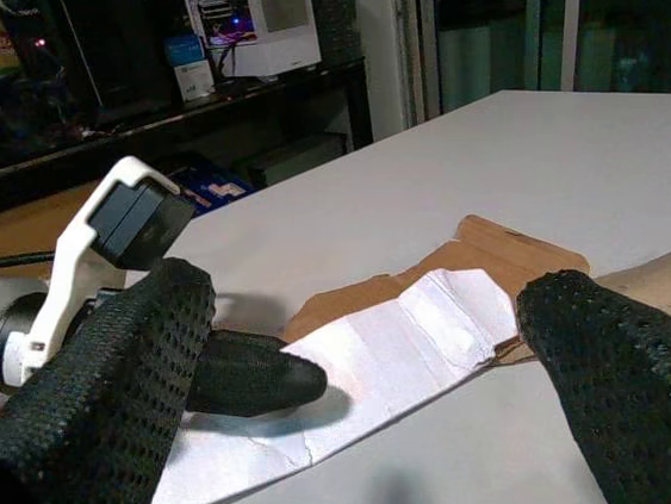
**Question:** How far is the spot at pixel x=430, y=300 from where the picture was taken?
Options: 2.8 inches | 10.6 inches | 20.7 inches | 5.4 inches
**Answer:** 10.6 inches

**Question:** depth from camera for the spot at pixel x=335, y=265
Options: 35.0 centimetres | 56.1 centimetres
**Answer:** 35.0 centimetres

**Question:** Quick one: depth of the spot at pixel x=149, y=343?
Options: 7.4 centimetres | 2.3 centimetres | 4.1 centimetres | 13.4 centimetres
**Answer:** 7.4 centimetres

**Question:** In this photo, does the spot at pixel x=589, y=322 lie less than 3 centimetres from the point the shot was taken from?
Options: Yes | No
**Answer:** No

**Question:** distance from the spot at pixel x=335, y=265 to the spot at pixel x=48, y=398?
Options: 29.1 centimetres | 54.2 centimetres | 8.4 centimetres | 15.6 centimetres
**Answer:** 29.1 centimetres

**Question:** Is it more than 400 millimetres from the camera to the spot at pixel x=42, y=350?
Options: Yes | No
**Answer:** No

